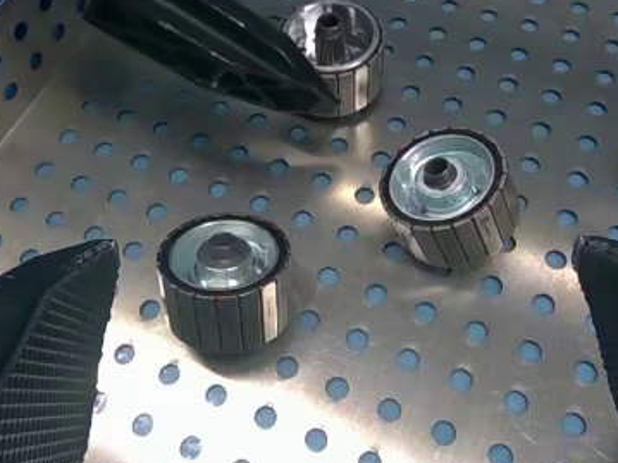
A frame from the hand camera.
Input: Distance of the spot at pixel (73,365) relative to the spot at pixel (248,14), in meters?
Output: roughly 0.148 m
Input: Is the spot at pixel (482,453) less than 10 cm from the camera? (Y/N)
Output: N
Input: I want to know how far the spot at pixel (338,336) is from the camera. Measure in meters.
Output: 0.209 m.
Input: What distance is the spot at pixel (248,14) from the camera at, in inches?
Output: 8.1 in.
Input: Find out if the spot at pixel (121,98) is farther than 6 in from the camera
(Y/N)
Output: Y
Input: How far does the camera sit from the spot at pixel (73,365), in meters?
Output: The camera is 0.083 m from the spot at pixel (73,365).
